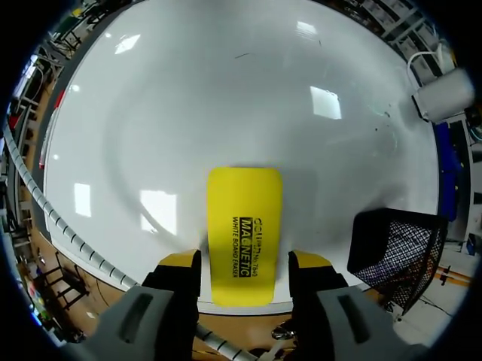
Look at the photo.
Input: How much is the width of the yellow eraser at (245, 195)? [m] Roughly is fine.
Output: 0.05 meters.
